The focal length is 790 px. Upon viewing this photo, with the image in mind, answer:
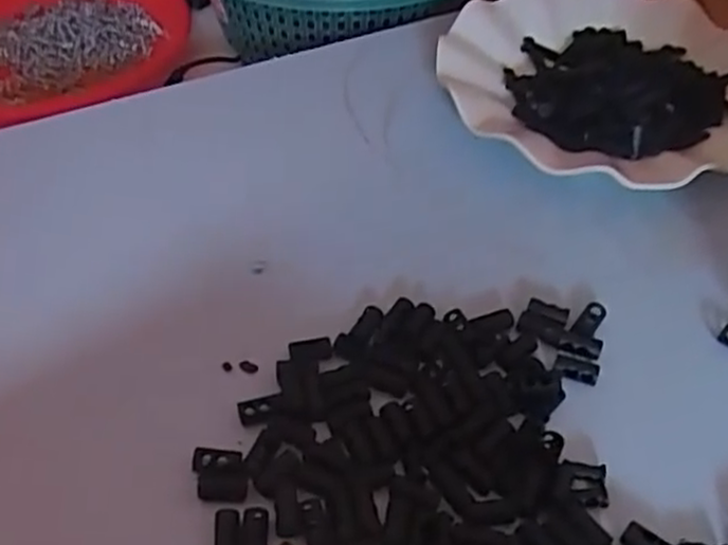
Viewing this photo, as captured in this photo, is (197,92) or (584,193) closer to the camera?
(584,193)

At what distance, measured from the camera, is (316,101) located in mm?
457

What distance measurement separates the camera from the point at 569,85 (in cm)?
44.1

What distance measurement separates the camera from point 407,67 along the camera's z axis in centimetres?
46.8

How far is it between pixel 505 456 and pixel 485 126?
0.188m

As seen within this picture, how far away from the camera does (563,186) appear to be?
1.272 feet

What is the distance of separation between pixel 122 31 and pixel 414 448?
18.62 inches

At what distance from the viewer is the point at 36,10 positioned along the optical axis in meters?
0.665

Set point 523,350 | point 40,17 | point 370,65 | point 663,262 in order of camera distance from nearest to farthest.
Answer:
1. point 523,350
2. point 663,262
3. point 370,65
4. point 40,17

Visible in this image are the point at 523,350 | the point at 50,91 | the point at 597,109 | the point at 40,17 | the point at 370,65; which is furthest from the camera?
the point at 40,17

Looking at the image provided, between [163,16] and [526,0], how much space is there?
0.324 meters

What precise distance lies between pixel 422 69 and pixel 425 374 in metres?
0.212

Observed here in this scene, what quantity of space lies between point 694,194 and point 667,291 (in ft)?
0.175

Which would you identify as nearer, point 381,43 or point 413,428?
point 413,428

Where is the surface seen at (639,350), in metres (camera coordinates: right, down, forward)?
(0.117, 0.033, 0.343)

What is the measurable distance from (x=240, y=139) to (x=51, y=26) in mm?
273

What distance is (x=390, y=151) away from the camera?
1.441ft

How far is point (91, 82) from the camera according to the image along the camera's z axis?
1.930 feet

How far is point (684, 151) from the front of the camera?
1.342 ft

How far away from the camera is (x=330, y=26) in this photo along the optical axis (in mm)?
508

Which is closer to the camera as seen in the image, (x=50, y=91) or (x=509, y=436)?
(x=509, y=436)

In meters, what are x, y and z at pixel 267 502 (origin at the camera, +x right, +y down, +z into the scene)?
(-0.036, 0.085, 0.293)

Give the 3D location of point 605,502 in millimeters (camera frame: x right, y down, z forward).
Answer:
(87, 83, 292)
